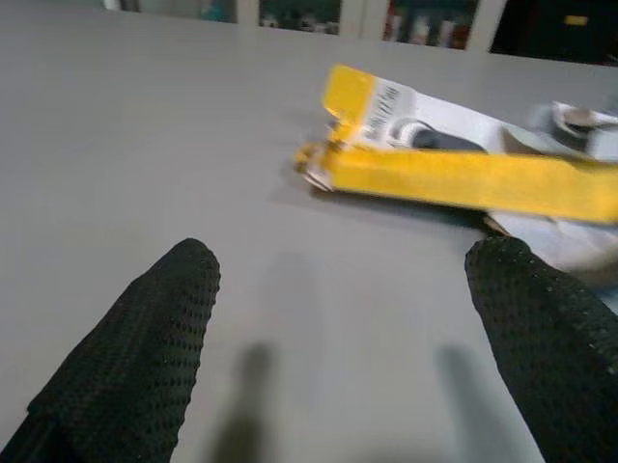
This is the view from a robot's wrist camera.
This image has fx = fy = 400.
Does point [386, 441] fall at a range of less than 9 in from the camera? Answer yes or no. Yes.
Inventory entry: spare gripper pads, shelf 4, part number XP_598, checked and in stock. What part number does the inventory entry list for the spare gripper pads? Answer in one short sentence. The part number is XP_598.
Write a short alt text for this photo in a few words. Yellow and white package beyond open gripper fingers
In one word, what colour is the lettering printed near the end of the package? Black
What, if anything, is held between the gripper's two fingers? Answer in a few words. Nothing
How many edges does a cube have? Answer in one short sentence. A cube has twelve edges.
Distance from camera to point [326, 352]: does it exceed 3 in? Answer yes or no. Yes.
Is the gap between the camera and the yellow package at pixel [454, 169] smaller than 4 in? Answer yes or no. No.
